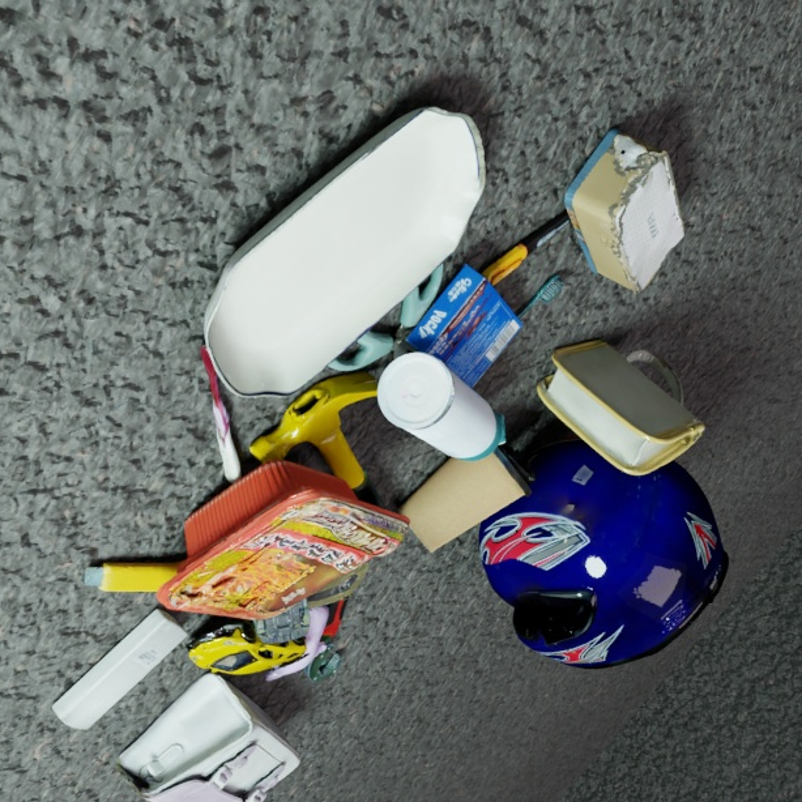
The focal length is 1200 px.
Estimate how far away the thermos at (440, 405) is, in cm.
110.8
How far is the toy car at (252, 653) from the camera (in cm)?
120.8
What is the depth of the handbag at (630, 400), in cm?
132.4
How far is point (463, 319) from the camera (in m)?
1.082
